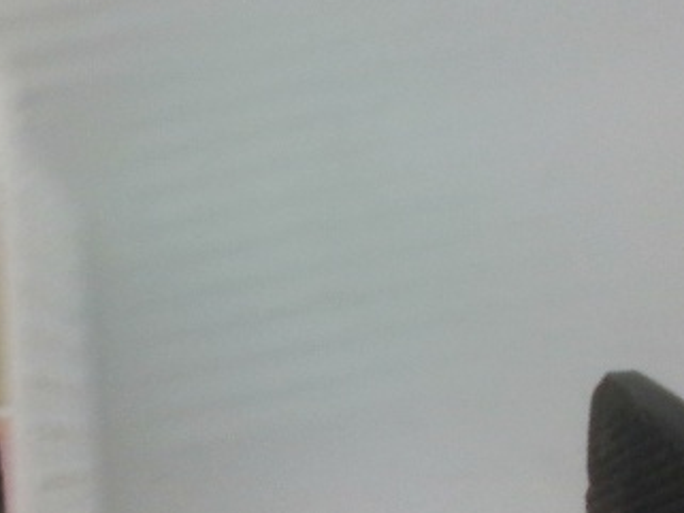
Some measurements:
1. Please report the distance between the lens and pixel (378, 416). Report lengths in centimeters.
I'd estimate 40.8 centimeters.
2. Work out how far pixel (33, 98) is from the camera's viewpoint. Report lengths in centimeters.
Roughly 43.9 centimeters from the viewpoint.
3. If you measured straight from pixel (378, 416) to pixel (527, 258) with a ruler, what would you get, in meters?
Around 0.093 meters, point to point.
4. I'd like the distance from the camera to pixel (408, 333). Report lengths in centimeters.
About 41.5 centimeters from the camera.
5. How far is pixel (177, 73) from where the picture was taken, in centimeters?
It's about 44.1 centimeters away.
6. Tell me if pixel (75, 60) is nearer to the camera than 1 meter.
yes
